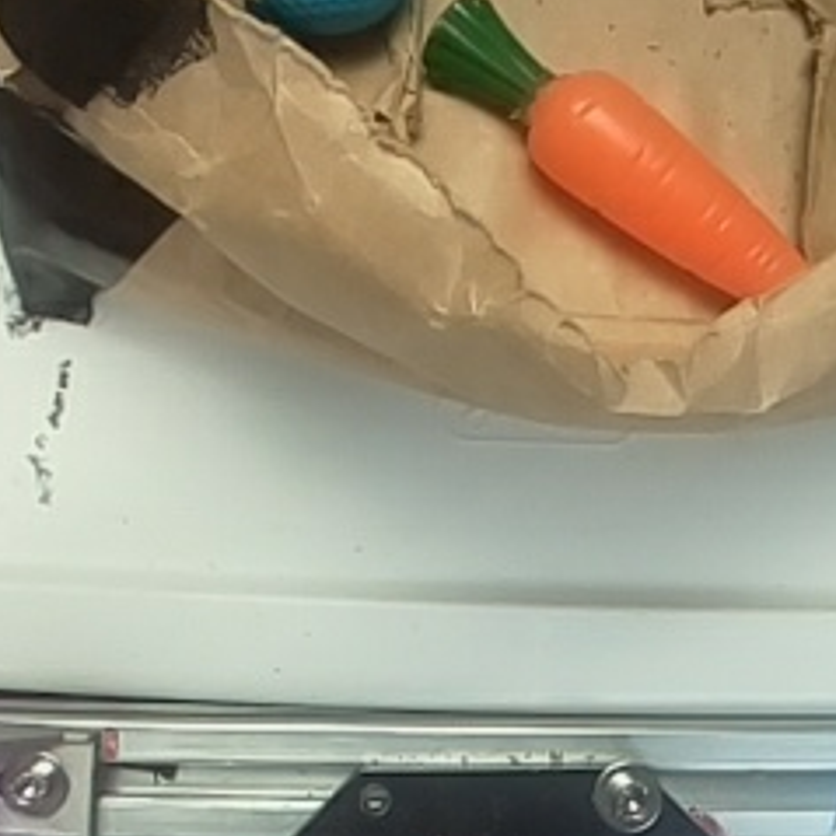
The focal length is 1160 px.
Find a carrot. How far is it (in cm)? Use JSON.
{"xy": [599, 138], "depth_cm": 26.9}
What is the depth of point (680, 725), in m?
0.275
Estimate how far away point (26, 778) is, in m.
0.269
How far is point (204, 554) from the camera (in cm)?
28.1
